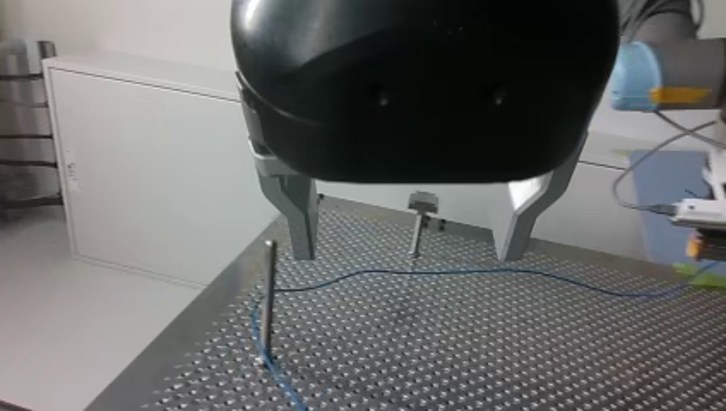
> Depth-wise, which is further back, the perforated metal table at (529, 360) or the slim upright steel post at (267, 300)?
the perforated metal table
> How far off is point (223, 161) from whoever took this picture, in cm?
155.4 centimeters
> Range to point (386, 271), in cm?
79.5 centimeters
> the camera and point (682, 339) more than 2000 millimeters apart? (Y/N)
N
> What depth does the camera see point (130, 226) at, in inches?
69.0 inches
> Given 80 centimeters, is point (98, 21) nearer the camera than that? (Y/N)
N
